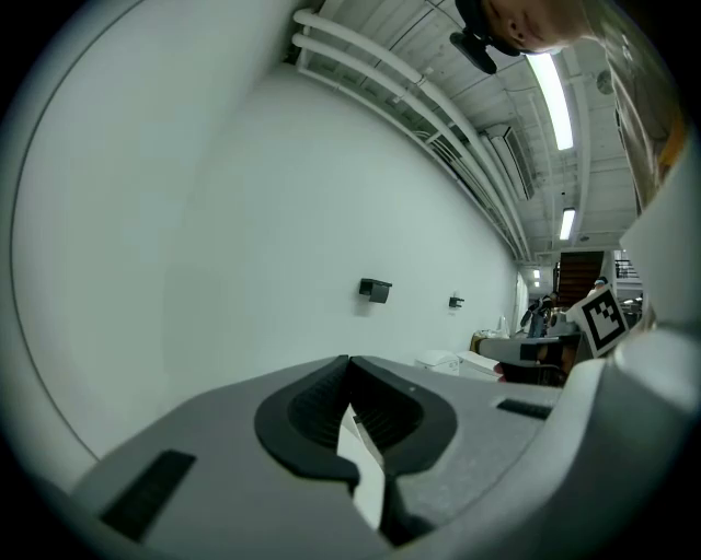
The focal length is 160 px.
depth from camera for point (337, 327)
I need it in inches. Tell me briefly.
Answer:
38 inches from the camera.
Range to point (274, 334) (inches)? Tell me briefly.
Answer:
31 inches.
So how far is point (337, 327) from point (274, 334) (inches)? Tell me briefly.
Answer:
About 14 inches.
